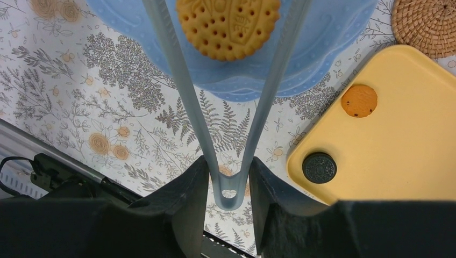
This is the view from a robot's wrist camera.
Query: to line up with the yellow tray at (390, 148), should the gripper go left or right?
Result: Right.
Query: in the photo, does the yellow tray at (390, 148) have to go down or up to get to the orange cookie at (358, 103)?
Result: Up.
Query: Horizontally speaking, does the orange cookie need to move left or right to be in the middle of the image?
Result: Left.
